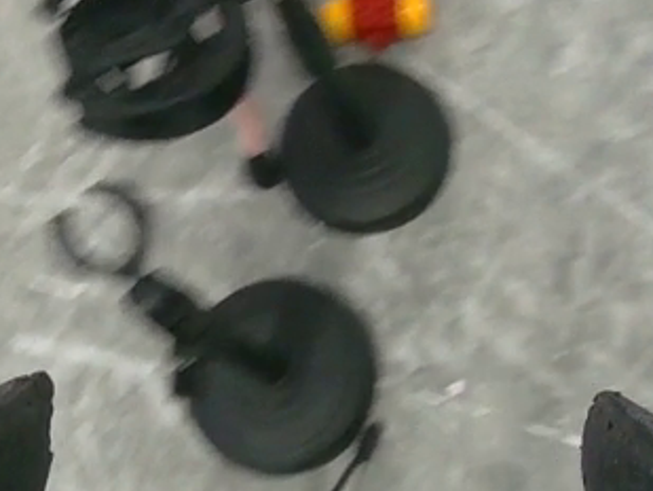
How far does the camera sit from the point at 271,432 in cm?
51.1

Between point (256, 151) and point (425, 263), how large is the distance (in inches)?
4.82

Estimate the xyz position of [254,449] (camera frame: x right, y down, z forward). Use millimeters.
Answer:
(-40, 116, 512)

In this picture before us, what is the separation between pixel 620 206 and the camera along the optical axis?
0.52 meters

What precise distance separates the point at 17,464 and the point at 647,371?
16.35 inches

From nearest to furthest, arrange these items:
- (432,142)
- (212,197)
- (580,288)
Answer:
1. (580,288)
2. (432,142)
3. (212,197)

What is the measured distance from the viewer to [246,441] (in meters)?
0.51

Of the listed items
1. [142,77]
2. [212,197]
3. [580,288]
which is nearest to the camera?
[142,77]

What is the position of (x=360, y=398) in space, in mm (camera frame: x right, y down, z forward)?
(19, 86, 507)

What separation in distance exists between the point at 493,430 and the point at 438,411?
0.03m

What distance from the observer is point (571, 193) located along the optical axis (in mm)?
528

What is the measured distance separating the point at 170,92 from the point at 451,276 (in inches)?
8.83

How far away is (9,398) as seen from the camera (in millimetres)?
132

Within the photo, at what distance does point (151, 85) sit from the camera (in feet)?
1.21

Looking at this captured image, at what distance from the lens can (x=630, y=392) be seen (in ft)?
1.59

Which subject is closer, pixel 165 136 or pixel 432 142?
pixel 165 136

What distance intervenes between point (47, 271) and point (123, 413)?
0.367 feet

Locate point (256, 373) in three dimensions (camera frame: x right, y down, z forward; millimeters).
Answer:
(-37, 69, 490)

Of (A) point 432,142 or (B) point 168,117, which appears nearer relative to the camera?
(B) point 168,117

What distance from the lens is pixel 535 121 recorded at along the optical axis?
0.55 meters

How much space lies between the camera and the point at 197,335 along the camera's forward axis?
390 millimetres

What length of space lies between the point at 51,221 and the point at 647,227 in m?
0.38

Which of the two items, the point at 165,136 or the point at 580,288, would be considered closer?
the point at 165,136
